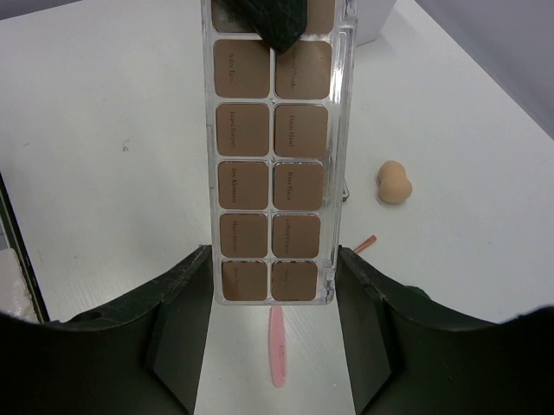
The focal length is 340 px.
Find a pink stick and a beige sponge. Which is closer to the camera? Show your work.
Pink stick: at (277, 348), depth ≈ 34.7 cm
Beige sponge: at (394, 181), depth ≈ 40.8 cm
Compare the depths: 34.7 < 40.8
Closer to the camera: pink stick
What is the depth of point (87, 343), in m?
0.050
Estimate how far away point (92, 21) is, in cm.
50.7
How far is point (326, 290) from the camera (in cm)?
14.5
